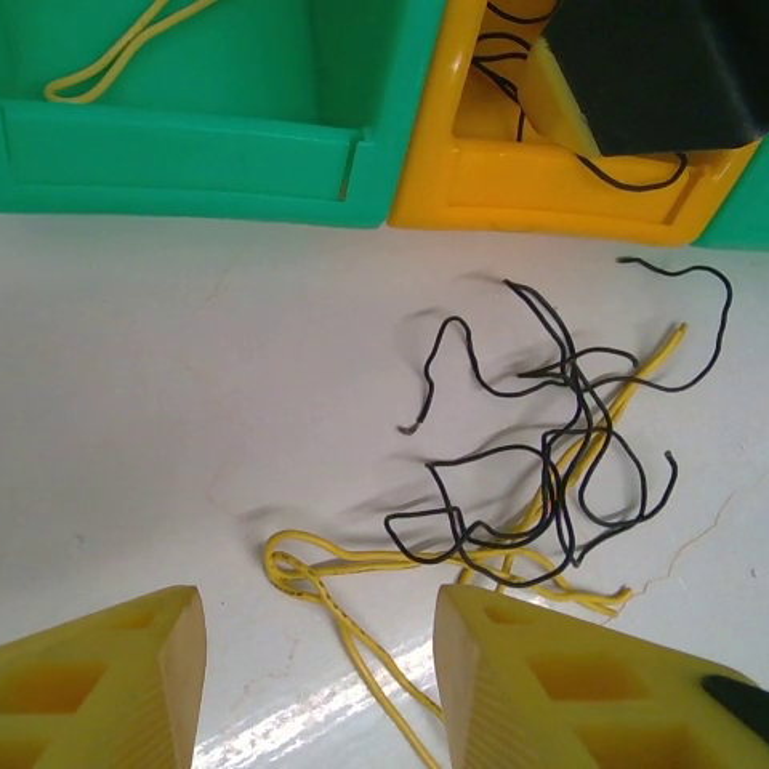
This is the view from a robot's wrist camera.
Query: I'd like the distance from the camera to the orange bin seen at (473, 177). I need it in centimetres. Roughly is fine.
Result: 19 cm.
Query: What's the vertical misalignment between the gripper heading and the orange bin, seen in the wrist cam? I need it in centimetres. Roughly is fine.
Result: 5 cm up.
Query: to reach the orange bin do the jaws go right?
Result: Yes.
